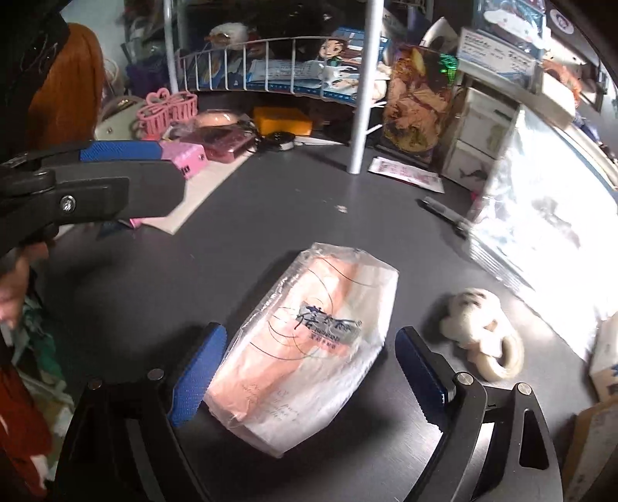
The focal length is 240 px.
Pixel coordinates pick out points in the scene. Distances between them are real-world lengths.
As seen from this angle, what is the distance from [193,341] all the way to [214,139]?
0.23 m

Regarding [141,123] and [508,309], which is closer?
[508,309]

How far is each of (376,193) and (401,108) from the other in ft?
0.43

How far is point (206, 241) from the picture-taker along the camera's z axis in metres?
0.17

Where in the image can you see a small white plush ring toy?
(483, 340)

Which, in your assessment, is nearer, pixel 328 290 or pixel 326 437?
pixel 326 437

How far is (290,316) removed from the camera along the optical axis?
0.12m

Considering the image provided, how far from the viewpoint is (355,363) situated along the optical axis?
4.00 inches

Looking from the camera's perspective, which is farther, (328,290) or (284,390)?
(328,290)

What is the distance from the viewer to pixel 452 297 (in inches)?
5.45

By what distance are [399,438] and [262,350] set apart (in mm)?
85

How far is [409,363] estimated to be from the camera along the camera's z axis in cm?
9.3

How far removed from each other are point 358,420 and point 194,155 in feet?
0.85

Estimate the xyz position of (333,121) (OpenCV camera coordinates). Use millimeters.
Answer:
(35, -199, 291)

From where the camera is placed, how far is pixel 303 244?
170 mm

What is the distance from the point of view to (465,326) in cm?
10.9

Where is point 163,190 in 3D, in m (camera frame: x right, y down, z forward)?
(-0.046, -0.023, 0.063)

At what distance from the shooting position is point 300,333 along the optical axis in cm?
11.6
